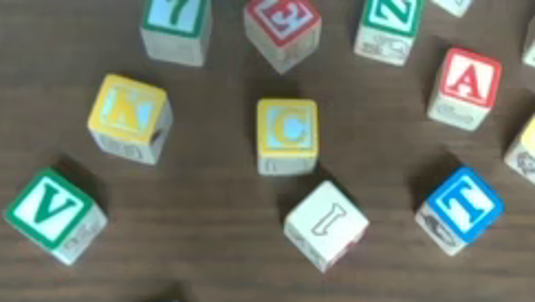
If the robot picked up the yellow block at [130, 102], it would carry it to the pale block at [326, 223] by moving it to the right in the frame.
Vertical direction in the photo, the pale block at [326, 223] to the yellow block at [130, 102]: up.
